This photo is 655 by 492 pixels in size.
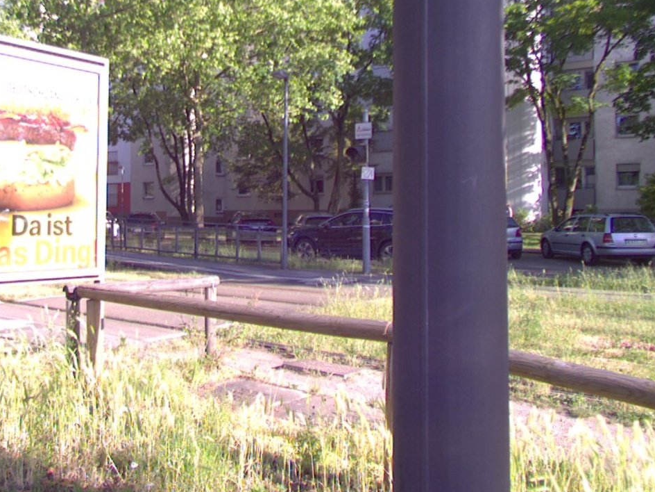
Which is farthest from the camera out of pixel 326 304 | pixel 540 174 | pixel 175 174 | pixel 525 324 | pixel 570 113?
pixel 175 174

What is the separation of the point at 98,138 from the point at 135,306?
181 inches

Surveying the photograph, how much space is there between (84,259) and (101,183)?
673 millimetres

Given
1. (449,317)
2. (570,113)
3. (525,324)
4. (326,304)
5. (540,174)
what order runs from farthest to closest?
(540,174) → (570,113) → (326,304) → (449,317) → (525,324)

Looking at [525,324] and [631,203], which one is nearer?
[525,324]

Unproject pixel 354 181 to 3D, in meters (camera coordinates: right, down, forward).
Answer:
(1.65, -4.11, 46.15)

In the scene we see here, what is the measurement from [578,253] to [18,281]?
1950 cm

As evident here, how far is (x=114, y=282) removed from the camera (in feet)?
16.4

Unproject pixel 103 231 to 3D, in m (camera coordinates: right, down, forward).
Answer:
(-2.01, -0.12, 6.01)

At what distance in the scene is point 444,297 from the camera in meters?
11.7

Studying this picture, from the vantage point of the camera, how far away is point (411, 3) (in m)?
2.05

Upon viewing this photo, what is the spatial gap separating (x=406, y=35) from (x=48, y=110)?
168 inches

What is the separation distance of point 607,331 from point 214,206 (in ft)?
148

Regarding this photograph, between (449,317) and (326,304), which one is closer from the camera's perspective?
(449,317)

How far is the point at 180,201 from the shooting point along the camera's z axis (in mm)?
49920

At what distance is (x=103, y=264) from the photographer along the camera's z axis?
19.6 feet

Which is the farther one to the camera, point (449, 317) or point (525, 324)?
point (449, 317)

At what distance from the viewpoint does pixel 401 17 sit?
212 cm

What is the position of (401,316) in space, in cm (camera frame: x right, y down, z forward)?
(88, 84, 903)

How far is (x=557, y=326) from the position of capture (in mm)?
8957

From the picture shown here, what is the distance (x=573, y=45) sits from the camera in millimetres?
29960

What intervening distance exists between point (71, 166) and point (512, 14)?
14.9ft

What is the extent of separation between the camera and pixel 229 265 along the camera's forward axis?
17.4 meters
